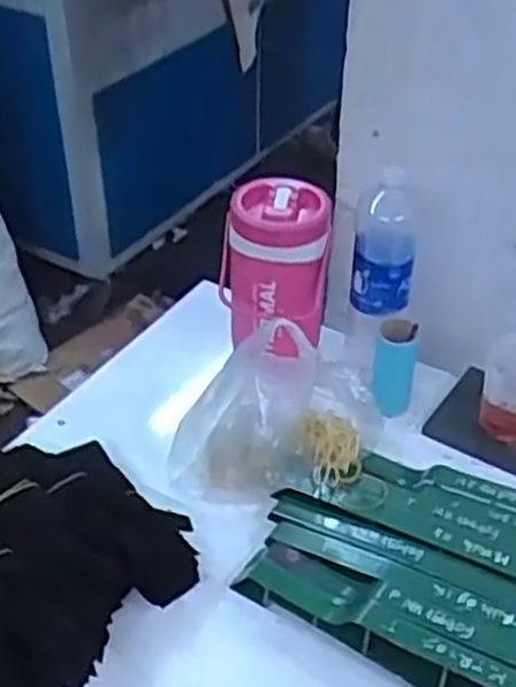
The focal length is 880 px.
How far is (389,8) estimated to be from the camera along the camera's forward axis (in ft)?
4.12

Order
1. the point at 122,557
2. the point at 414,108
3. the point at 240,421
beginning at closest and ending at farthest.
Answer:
the point at 122,557 < the point at 240,421 < the point at 414,108

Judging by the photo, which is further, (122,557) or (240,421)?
(240,421)

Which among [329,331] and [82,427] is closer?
[82,427]

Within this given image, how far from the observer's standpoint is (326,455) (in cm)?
105.1

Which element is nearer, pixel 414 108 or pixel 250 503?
pixel 250 503

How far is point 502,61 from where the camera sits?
1145 millimetres

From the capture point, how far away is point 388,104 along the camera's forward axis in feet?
4.12

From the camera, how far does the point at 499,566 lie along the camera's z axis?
91.6 centimetres

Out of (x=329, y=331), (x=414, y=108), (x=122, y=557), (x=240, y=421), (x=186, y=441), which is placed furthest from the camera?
(x=329, y=331)

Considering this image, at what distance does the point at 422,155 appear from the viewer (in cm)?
130.6

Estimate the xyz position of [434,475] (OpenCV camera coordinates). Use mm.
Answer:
(216, 162, 1055)

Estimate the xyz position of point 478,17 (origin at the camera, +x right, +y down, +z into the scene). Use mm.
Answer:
(270, -396, 1108)

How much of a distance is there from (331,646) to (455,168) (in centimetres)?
72.0

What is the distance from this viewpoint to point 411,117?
1.26 metres

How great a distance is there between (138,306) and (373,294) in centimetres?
152.9

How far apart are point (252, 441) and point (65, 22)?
1484 mm

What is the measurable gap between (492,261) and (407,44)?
0.31m

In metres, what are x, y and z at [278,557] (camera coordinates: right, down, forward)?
(0.023, 0.245, 0.985)

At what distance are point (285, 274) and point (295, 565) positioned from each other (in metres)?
0.40

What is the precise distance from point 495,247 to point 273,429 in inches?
17.85

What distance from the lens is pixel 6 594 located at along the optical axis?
0.83 meters

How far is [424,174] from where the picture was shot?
1.31 metres
